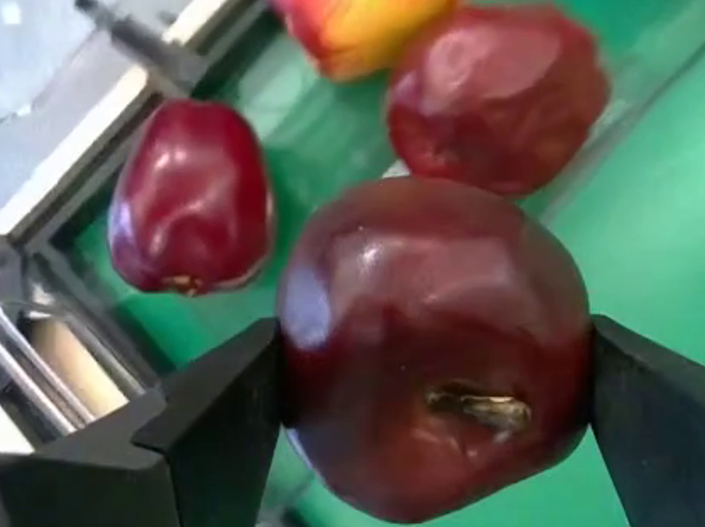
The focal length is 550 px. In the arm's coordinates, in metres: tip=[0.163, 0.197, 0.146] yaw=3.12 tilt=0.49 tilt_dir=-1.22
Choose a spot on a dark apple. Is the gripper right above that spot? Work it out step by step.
Dark apple: pixel (431, 348)
Going straight down, the gripper lands at: (436, 346)
Gap right in the image ≈ 0.002 m
Gap up in the image ≈ 0.002 m
Image right, in the arm's axes = (cos(yaw), sin(yaw)) = (cos(3.12), sin(3.12)) = (-1.000, 0.022)
Image up, in the arm's axes = (-sin(yaw), cos(yaw)) = (-0.022, -1.000)
Move = gap right × image right + gap up × image up = 0.002 × (-1.000, 0.022) + 0.002 × (-0.022, -1.000) = (-0.002, -0.002) m
Target = tip + move = (0.163, 0.197) + (-0.002, -0.002) = (0.161, 0.195) m
Distance to move = √((-0.002)² + (-0.002)²) = 0.003 m
Lined up (within 0.02 m)? 0.003 < 0.02, so yes
